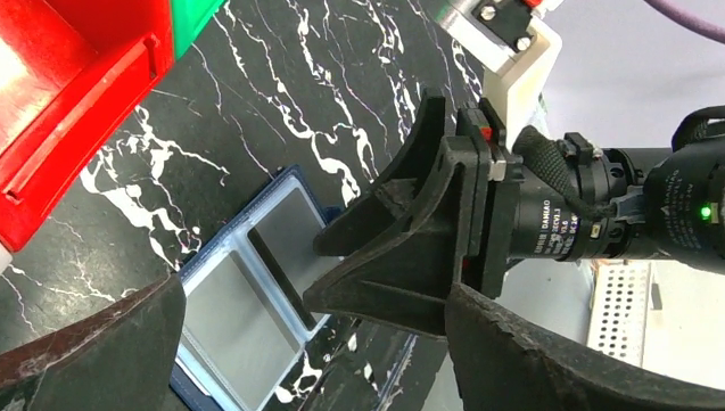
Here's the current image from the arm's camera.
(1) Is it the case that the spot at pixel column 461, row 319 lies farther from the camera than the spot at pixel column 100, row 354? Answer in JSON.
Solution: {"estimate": true}
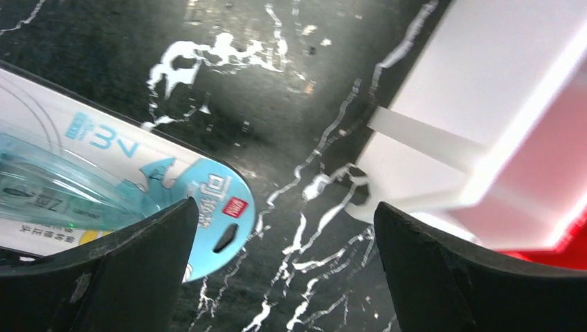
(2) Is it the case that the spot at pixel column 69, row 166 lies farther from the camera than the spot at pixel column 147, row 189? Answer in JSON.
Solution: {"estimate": false}
